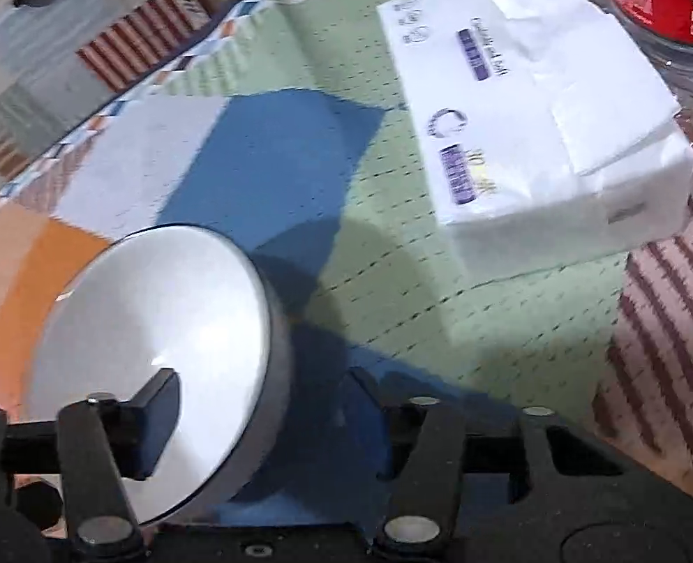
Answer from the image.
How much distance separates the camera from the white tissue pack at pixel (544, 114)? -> 14.9 cm
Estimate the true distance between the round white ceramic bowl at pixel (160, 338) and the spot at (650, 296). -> 17.7 cm
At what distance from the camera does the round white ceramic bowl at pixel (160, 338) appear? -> 18.1 cm
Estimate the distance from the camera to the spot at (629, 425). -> 14.6 cm
